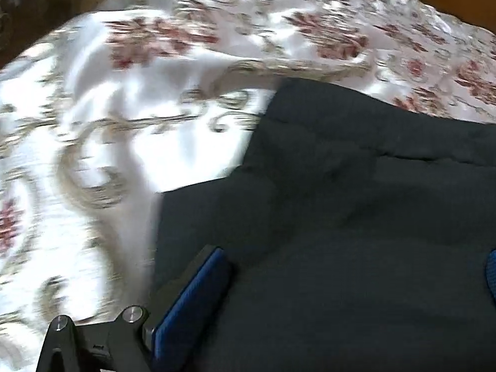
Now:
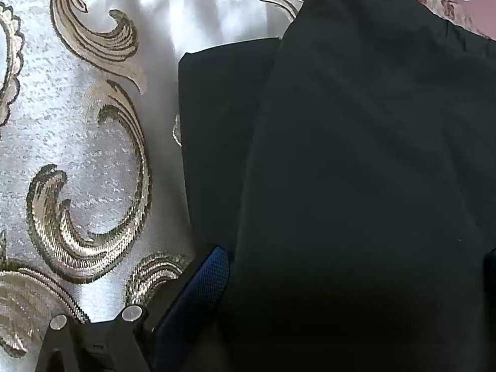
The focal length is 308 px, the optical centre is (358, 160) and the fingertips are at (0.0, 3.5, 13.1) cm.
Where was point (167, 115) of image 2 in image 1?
[144, 243]
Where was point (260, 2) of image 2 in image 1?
[243, 131]
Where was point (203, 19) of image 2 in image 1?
[185, 158]
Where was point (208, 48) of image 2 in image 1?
[182, 187]
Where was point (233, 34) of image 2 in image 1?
[212, 167]
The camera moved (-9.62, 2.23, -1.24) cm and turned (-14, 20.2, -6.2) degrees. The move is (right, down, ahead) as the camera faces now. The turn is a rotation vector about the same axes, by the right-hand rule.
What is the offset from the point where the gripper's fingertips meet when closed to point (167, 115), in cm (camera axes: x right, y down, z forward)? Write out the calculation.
In image 1: (144, 243)
Lens distortion: too large to triangulate
Estimated depth ≈ 11.2 cm
Right of the camera ≈ -8.1 cm
Down from the camera ≈ -1.9 cm
From the fingertips = (right, down, depth) − fingertips = (-8.1, -1.9, 11.2) − (0.0, 3.5, 13.1) = (-8.1, -5.4, -1.9) cm
Is that point where the fingertips would close? no
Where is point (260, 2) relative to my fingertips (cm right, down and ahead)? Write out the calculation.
In image 1: (243, 131)
Lens distortion: significant, but it mostly cancels in the depth
Corrected for the turn = (243, 131) rotated by (14, -20.2, 6.2) degrees = (88, 10)
Disparity in x = 88 − 260 = -172 px
Pixels from centre = 88 − 358 = -270 px
Depth = (focal length × move right − pixels from centre × move ahead) ÷ disparity = (308 × (-9.62) − (-270) × (-1.24)) ÷ (-172) = (-2962.96 − 334.8) ÷ (-172) = -3297.76 ÷ (-172) = 19.2 cm
Right of the camera ≈ -7.1 cm
Down from the camera ≈ -11.3 cm
From the fingertips = (right, down, depth) − fingertips = (-7.1, -11.3, 19.2) − (0.0, 3.5, 13.1) = (-7.1, -14.8, 6.1) cm
Is that point where the fingertips would close? no
